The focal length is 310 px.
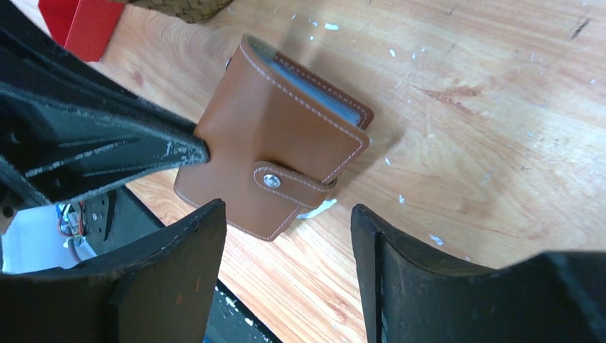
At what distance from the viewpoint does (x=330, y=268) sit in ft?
0.635

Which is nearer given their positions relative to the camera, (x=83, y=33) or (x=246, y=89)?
(x=246, y=89)

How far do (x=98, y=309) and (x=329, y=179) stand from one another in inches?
4.60

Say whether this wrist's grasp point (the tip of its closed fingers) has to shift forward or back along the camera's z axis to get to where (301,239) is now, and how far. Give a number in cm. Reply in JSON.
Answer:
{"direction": "forward", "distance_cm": 5.3}

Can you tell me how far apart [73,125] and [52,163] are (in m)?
0.022

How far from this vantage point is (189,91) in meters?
0.241

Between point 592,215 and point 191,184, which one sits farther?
point 191,184

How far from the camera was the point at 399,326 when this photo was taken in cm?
7.4

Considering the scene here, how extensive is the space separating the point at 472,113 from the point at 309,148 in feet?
0.247

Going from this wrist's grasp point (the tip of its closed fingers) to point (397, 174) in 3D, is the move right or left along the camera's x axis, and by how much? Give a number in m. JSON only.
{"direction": "right", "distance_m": 0.057}

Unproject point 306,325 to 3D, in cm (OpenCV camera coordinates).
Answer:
(0.4, 10.9, 21.3)

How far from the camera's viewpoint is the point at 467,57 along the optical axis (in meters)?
0.134

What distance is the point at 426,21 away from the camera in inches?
5.54

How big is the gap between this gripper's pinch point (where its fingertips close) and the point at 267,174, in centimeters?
2.2

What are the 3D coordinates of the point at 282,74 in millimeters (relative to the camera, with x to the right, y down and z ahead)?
(-8, -42, 134)

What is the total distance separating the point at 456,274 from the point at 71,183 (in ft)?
0.578

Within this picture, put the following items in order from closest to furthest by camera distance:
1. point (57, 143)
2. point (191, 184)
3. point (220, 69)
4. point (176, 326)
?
point (176, 326) < point (57, 143) < point (191, 184) < point (220, 69)

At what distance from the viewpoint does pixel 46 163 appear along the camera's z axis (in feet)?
0.461

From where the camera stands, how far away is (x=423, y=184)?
0.503ft

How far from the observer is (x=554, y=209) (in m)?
0.126

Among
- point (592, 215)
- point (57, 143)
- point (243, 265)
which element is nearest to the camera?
point (592, 215)

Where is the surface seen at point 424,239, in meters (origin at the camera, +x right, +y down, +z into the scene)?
(0.064, 0.036, 0.158)

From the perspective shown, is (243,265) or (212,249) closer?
(212,249)

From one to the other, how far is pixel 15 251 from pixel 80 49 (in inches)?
22.50

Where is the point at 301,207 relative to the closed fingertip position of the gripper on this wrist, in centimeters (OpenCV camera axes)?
(0.7, 0.4, 2.8)

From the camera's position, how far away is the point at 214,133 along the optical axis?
158 mm

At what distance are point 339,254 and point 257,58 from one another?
122 mm
